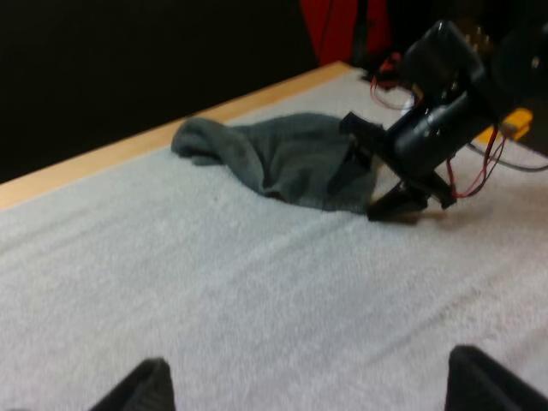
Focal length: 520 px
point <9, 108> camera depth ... 94.1 centimetres
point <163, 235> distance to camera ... 57.4 centimetres
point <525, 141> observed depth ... 74.8 centimetres
